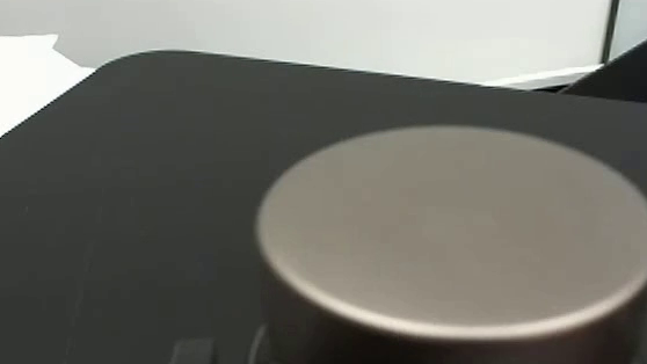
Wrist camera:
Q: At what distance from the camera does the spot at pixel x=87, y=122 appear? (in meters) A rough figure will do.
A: 0.61 m
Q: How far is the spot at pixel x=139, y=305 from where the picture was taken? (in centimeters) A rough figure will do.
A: 42 cm
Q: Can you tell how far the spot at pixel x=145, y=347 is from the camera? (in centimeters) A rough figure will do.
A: 40 cm
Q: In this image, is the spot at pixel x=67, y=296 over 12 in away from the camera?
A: yes
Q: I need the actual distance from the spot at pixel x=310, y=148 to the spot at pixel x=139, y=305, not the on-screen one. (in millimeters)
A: 189 mm
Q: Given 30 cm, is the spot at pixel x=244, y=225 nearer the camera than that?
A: no
